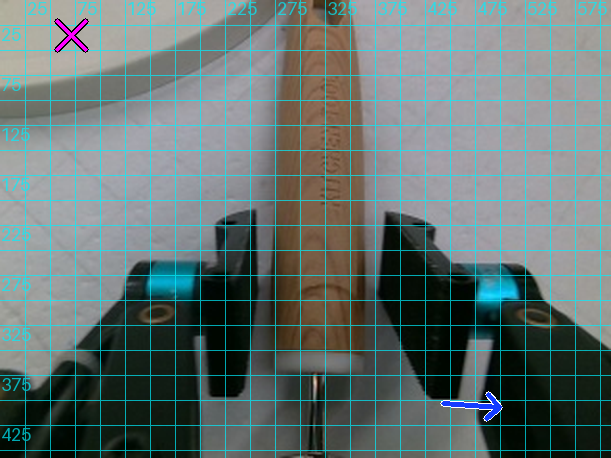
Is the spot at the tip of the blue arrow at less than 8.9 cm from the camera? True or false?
true
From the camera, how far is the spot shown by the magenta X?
About 11.9 cm.
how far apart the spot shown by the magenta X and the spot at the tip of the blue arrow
That's roughly 14.2 cm.
